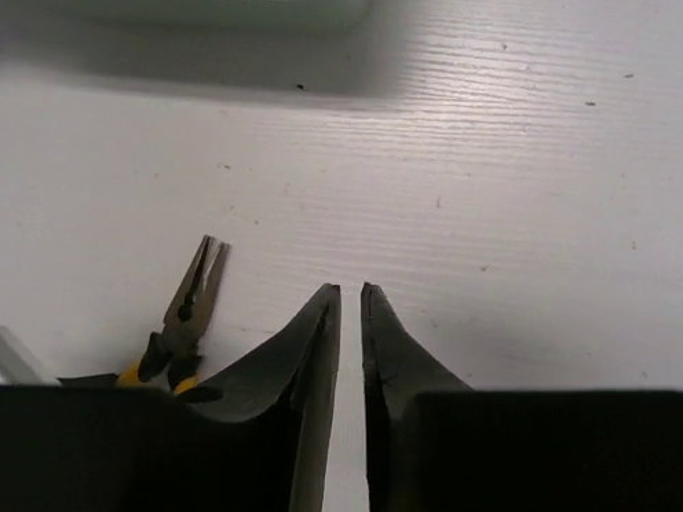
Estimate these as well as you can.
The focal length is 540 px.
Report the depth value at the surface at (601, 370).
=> I'd estimate 27.1 cm.
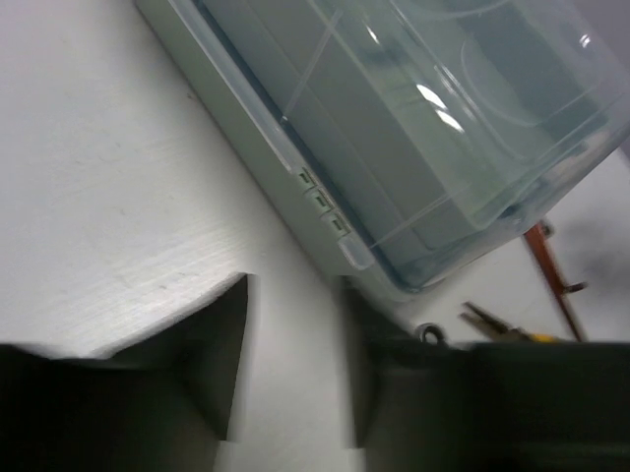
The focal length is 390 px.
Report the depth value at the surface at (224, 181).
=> I'd estimate 36.9 cm.
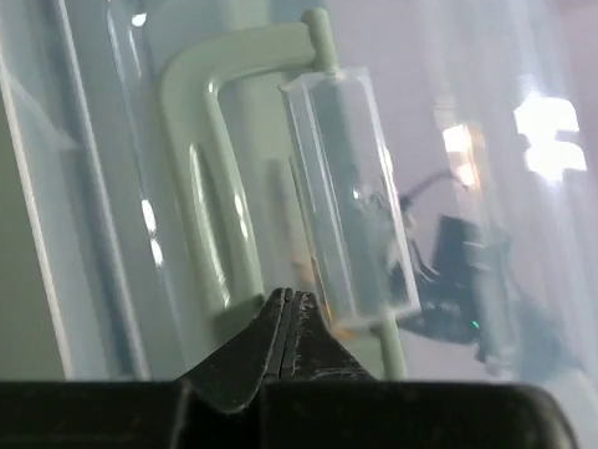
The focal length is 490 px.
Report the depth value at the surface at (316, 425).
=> I'd estimate 3.2 cm.
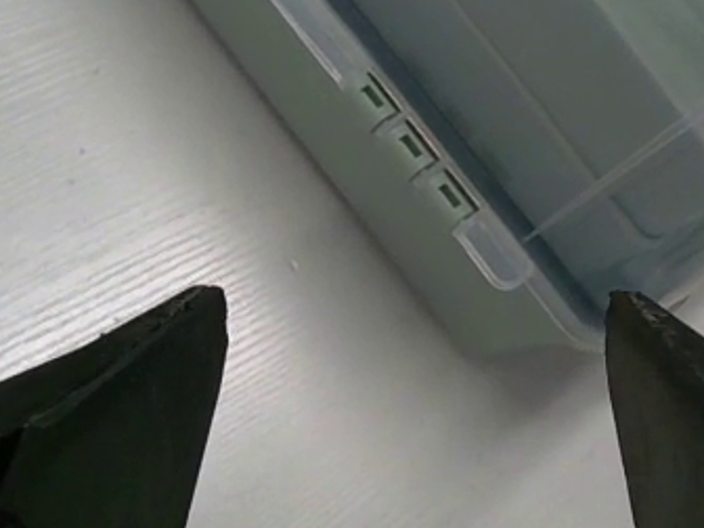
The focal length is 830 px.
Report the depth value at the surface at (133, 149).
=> I'd estimate 34.9 cm.
